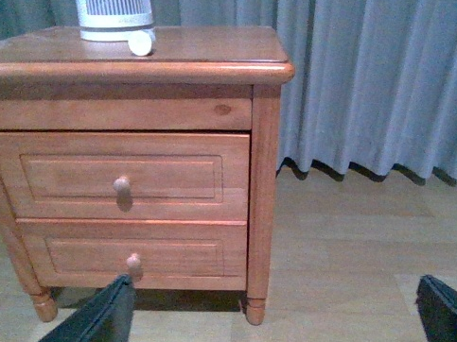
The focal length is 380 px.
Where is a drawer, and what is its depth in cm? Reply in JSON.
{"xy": [182, 177], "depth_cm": 57.1}
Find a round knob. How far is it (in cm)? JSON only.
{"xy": [121, 185], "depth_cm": 56.6}
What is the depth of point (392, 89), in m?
1.12
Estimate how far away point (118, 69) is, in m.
0.47
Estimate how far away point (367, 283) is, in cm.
85.8
